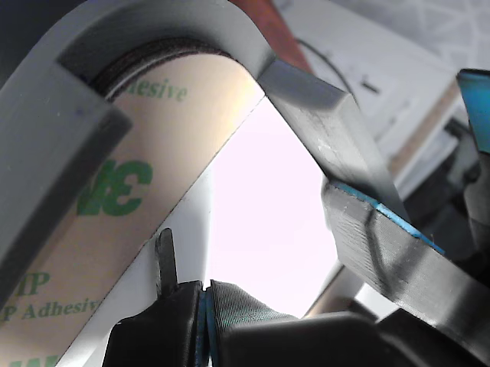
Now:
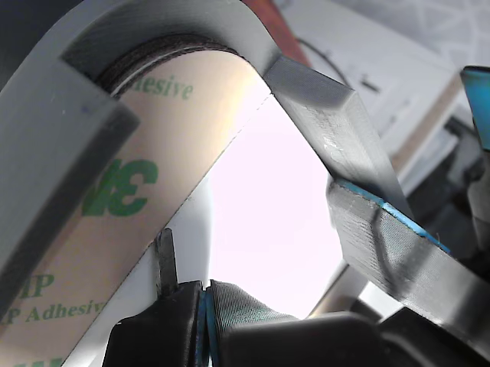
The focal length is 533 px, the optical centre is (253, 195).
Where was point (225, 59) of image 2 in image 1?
[219, 62]
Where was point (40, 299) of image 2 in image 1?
[35, 297]
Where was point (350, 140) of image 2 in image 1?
[343, 142]
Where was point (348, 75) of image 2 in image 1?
[348, 76]
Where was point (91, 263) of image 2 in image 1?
[86, 262]
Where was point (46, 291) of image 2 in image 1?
[42, 289]
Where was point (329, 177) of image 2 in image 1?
[324, 177]
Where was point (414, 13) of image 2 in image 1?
[415, 14]
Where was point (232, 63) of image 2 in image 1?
[226, 67]
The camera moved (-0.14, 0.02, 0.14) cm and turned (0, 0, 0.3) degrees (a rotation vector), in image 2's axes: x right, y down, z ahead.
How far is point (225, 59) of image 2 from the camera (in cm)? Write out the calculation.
In image 1: (219, 62)
Lens distortion: too large to triangulate
Depth ≈ 9.6 cm
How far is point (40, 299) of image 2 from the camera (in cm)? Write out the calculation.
In image 1: (35, 297)
Lens distortion: too large to triangulate
Depth ≈ 9.2 cm
